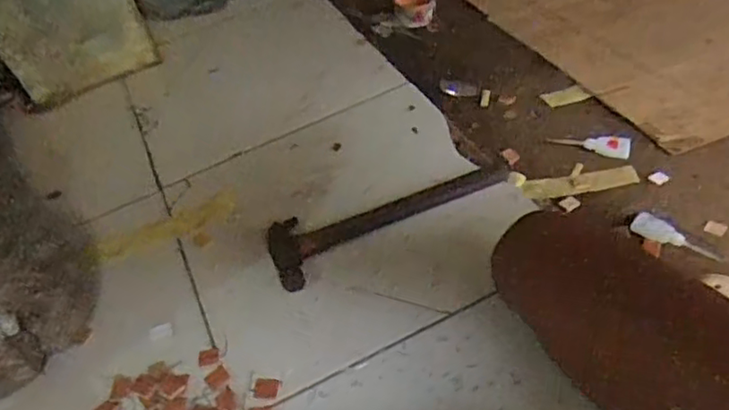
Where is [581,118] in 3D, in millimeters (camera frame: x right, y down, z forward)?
(342, -136, 1011)

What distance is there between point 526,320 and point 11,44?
0.904m

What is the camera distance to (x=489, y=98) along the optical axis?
110.0cm

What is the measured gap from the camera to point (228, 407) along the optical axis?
2.072 feet

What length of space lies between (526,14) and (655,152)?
0.433 meters

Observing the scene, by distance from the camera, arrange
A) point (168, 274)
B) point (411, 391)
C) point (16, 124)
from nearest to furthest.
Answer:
point (411, 391) → point (168, 274) → point (16, 124)

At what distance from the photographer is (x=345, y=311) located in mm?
692

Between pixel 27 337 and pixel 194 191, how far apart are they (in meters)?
0.297

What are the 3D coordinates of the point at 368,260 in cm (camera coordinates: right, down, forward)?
(0.5, 6.3, 73.8)

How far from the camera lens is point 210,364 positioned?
0.672 meters

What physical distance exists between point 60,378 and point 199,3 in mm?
862

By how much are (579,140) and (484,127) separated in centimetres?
14.4

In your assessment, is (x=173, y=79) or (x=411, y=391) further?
(x=173, y=79)

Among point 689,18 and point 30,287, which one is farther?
point 689,18

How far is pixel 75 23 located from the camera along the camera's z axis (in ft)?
3.403

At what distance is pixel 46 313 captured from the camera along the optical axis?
2.123 ft

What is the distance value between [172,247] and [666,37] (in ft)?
2.922

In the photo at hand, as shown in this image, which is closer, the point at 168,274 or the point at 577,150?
the point at 168,274

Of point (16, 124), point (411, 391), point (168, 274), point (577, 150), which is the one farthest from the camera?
point (16, 124)

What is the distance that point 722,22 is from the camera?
1.129 m

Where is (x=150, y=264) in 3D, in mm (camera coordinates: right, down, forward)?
(-263, 73, 789)

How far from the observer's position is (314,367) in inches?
25.37

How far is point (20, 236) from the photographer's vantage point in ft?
2.061
